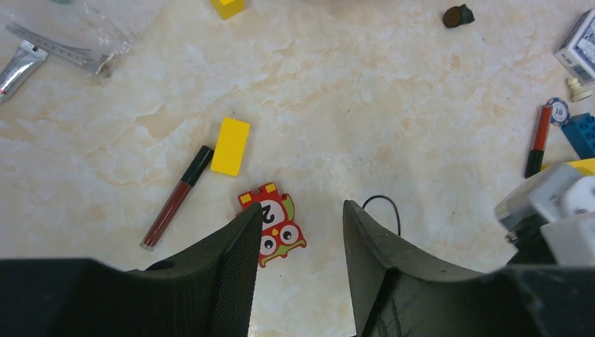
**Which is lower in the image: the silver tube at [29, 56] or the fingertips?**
the fingertips

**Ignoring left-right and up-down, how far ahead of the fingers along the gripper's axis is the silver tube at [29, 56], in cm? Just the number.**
15.6

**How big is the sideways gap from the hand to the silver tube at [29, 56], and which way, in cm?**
23.2 to the left

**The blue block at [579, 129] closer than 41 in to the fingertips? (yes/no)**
yes

